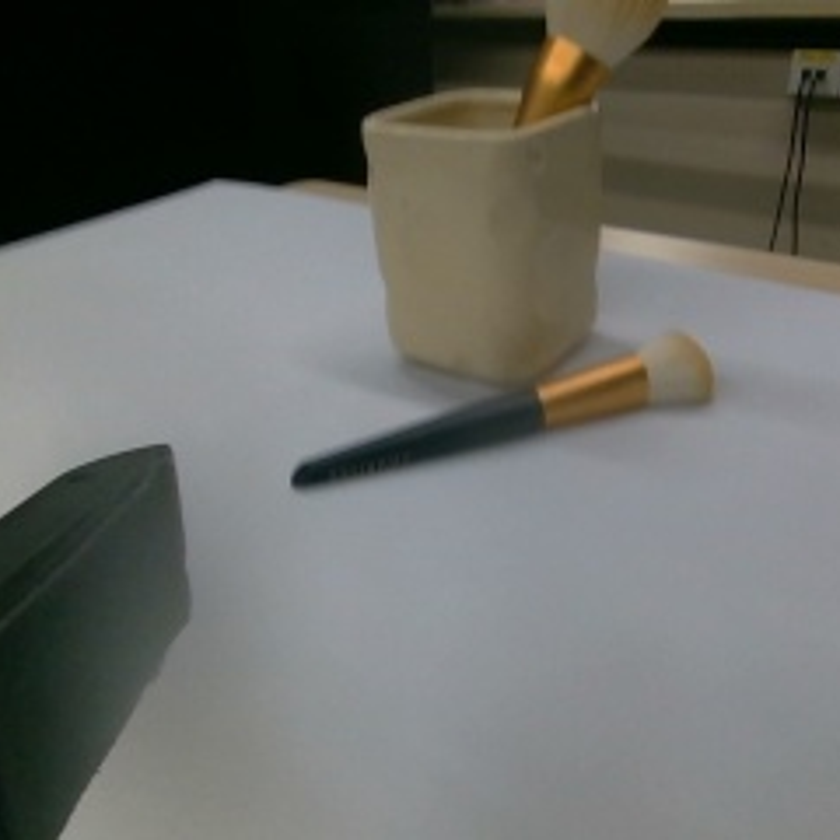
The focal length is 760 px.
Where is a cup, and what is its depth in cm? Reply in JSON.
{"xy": [484, 187], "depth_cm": 28.2}
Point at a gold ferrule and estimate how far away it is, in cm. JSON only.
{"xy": [565, 78], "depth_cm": 30.3}
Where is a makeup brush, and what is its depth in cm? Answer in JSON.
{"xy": [659, 376], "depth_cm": 30.5}
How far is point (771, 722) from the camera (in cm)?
18.6
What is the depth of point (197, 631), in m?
0.223
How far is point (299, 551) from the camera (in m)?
0.251
